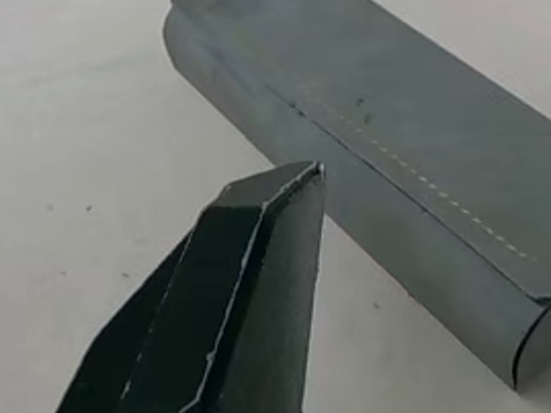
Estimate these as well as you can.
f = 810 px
1. Depth check: is point (x=425, y=113) in front of point (x=222, y=256) from the camera's point of view?
Nope
2. Is point (x=189, y=125) at a shallower depth than point (x=287, y=72)?
Nope
3. 40 centimetres — is point (x=183, y=74) closer than that to the camera?
Yep
4. Report the depth value at point (x=281, y=309). (in cm) Spell it out.
Eight centimetres
5. Range to point (x=240, y=158), in cm? Spell it out.
Twenty-two centimetres
